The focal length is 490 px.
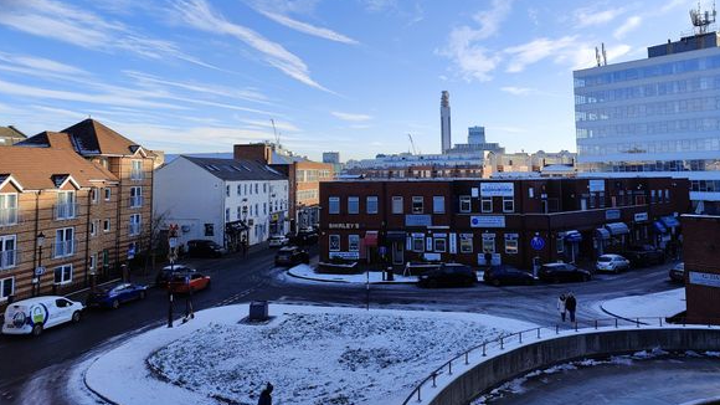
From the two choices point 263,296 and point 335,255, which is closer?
point 263,296

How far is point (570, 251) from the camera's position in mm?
40910

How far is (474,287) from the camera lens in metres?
32.1

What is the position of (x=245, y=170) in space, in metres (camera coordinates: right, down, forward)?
(-14.29, -3.94, 60.60)

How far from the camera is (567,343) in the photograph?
18.0 meters

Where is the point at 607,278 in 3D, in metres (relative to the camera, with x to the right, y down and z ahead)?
(17.50, 5.40, 34.23)

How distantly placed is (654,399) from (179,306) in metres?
23.3

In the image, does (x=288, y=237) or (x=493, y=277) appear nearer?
(x=493, y=277)

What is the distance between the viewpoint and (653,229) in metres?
50.5

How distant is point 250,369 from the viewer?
56.5ft

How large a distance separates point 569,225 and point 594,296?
505 inches

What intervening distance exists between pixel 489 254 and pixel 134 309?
25705 millimetres

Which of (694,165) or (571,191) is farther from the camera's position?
(694,165)

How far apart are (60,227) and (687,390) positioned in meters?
35.1

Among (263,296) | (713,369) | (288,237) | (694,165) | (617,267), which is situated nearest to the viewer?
(713,369)

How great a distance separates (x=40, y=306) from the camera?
22571 millimetres

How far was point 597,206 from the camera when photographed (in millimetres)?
44272

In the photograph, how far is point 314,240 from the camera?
58656 mm

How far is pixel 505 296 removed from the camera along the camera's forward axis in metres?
28.7

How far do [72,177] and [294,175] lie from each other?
3820cm

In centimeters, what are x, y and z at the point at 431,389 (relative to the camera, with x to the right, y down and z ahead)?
(191, 500, 1301)

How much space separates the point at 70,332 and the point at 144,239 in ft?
73.4

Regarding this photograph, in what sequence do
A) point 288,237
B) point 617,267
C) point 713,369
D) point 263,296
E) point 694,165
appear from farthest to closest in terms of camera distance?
point 694,165 → point 288,237 → point 617,267 → point 263,296 → point 713,369
